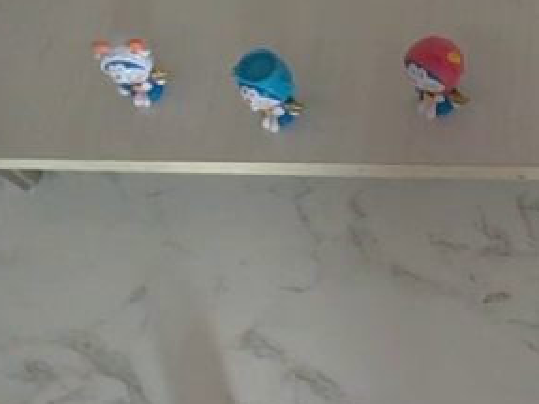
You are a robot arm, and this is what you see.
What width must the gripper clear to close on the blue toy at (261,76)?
27 mm
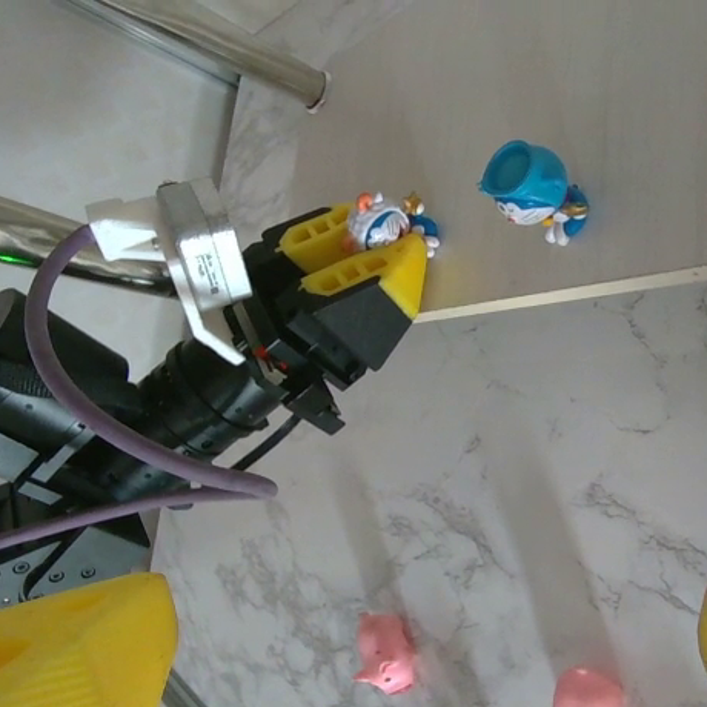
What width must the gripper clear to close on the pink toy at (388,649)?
33 mm
